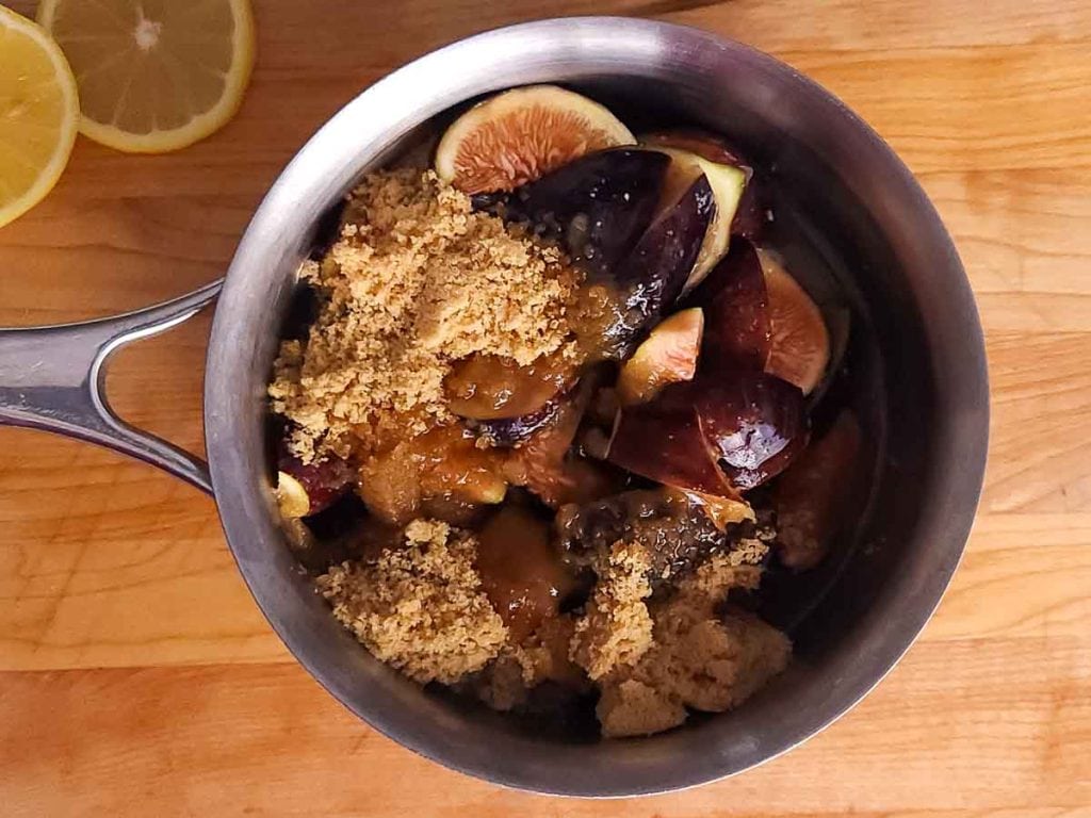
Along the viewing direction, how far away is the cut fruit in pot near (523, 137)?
0.365 m.
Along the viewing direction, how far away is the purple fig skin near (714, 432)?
0.353 m.
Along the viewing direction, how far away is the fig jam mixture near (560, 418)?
0.364 m.
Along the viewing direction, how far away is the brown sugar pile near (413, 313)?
0.351 m.
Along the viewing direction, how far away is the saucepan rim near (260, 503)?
0.353 m.
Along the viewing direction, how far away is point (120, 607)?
0.396 m.
